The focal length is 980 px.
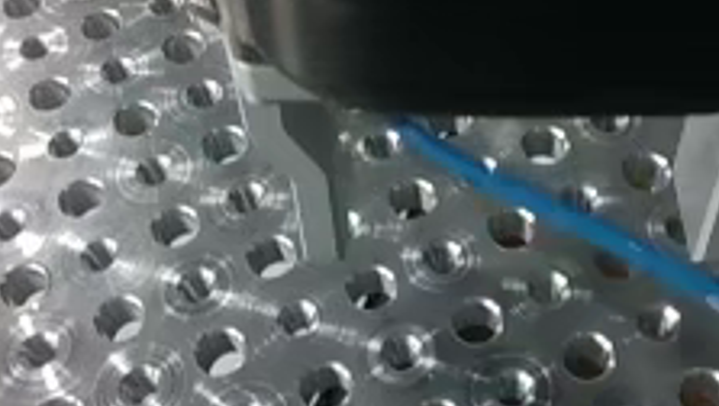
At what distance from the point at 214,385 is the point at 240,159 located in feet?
0.154

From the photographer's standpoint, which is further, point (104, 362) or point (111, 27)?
point (111, 27)

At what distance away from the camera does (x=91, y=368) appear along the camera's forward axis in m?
0.177

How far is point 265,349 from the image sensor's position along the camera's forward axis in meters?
0.174

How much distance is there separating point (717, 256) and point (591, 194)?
28mm

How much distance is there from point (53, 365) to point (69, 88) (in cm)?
6.3

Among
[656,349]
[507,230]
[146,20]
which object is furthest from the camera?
[146,20]

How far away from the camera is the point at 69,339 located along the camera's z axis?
18.0 cm

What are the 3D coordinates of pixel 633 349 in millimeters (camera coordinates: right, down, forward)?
(47, 25, 165)

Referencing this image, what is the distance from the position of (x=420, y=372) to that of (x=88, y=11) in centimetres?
11.4

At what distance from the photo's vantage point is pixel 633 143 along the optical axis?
0.611 feet

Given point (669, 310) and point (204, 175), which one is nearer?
point (669, 310)

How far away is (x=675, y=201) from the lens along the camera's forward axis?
17.9cm

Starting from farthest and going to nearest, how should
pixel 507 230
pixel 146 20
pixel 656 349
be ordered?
1. pixel 146 20
2. pixel 507 230
3. pixel 656 349

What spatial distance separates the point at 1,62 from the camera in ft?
0.713

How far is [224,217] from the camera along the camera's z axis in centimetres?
19.0

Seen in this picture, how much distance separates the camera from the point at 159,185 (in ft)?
0.641

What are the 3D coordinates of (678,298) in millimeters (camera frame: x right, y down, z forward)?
(56, 17, 169)

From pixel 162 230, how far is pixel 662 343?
9.6cm

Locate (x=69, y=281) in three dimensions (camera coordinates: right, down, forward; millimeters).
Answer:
(-53, 15, 187)

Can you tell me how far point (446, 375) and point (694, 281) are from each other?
0.047m

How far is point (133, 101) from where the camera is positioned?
207mm

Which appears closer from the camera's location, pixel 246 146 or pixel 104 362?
pixel 104 362
